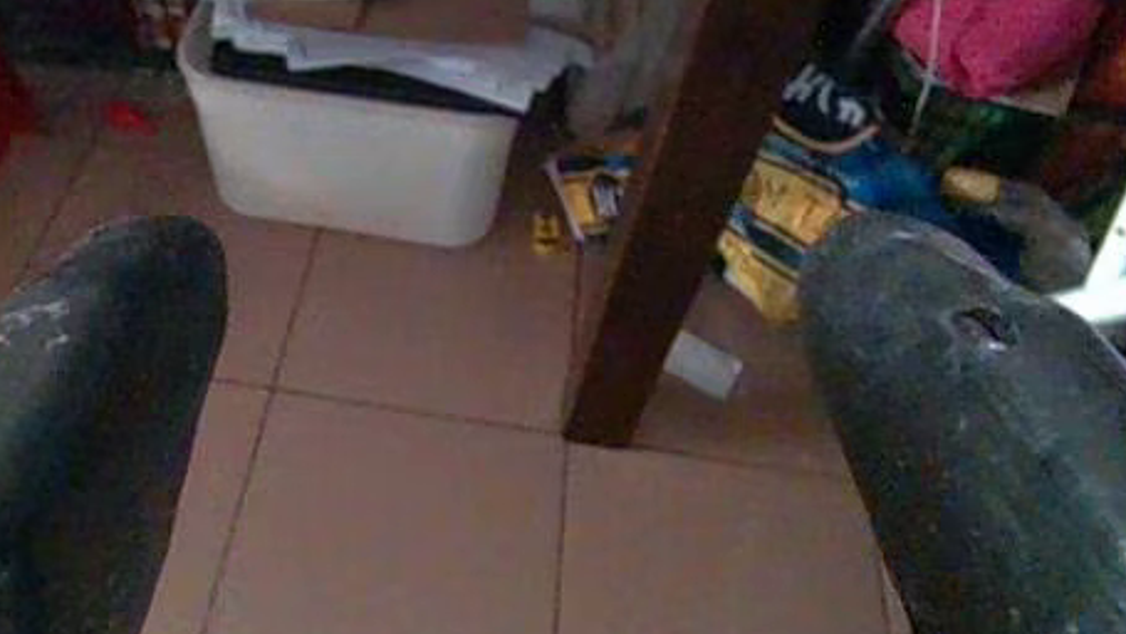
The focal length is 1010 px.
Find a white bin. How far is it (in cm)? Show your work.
Position in the image: (377, 167)
Edges: (193, 100), (496, 206)
Size in the image = √((496 − 193)² + (206 − 100)²) = 321 px
Actual size ≈ 29.7 cm
Depth = focal length × actual size ÷ size in the image = 1010 × 29.7 ÷ 321 = 93.4 cm
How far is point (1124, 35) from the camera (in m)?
0.84
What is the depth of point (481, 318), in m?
0.96
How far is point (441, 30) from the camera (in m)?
0.85
